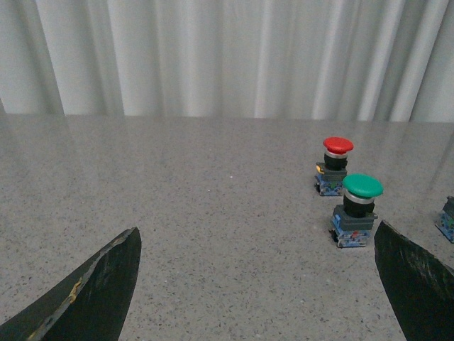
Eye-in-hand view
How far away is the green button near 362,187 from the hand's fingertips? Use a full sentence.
From the end effector fingertips to the green button near 362,187 it is 21.0 centimetres.
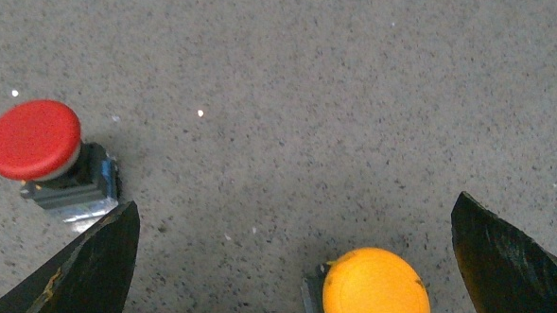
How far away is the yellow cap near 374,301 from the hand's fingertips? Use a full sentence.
From the end effector fingertips to the yellow cap near 374,301 it is 4.9 centimetres.
